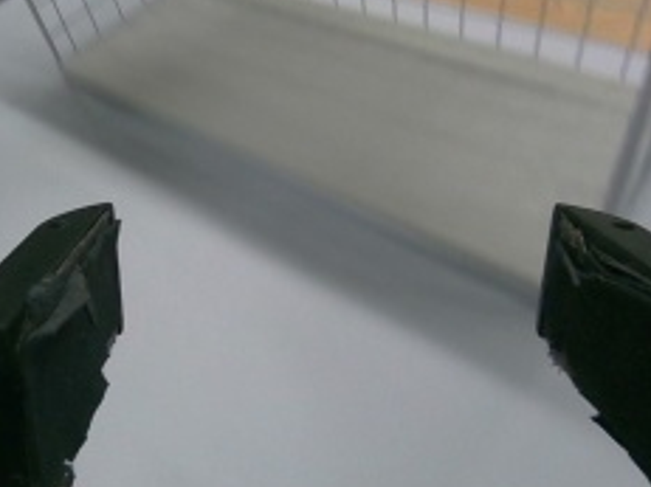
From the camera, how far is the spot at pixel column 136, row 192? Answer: ~14.9 inches.
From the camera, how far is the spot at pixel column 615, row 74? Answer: ~15.2 inches.
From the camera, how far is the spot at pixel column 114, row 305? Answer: ~3.6 inches.
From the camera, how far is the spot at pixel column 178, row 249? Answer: ~13.6 inches.
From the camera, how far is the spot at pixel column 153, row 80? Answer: ~17.4 inches.
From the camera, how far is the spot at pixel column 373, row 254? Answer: ~12.9 inches.
